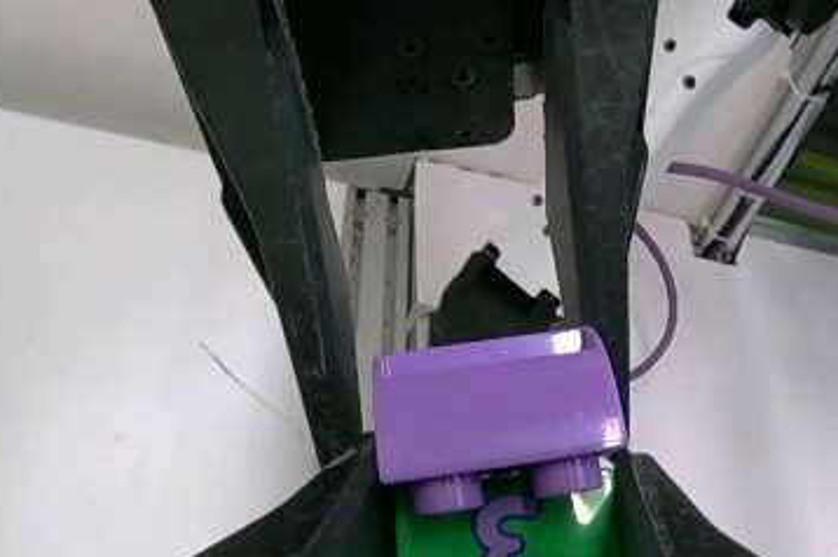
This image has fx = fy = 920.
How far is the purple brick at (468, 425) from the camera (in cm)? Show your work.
True size ≈ 3.2 cm
Edge pixels: (376, 440), (621, 402)
Size in pixels = √((621 − 376)² + (440 − 402)²) = 248 px
Depth = focal length × true size ÷ size in pixels = 920 × 3.2 ÷ 248 = 11.9 cm
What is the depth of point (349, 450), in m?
0.143
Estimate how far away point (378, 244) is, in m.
0.772
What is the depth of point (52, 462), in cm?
53.4
